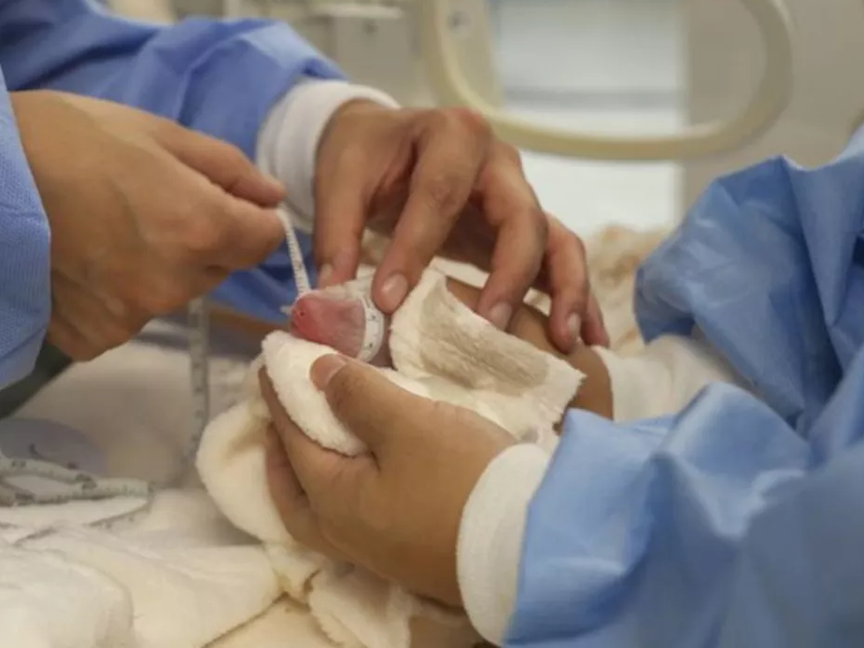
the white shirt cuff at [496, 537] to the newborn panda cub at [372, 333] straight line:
164 millimetres
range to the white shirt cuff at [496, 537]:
709 millimetres
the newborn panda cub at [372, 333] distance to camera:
850 millimetres
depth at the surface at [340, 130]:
973 millimetres
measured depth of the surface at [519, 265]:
898 millimetres
